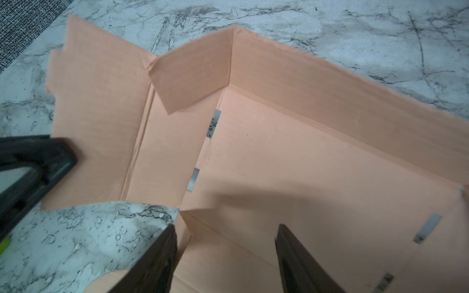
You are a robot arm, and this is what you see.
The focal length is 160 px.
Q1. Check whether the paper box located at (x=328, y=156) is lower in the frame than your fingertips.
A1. No.

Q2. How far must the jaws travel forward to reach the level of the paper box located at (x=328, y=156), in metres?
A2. It's 0.031 metres.

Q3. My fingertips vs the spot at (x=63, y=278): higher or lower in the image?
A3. In the image, the fingertips appear higher than the spot at (x=63, y=278).

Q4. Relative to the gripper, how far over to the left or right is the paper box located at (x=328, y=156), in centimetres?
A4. Maybe 6.9 centimetres right.

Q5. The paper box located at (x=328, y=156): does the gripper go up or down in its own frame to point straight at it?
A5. The gripper should go up.

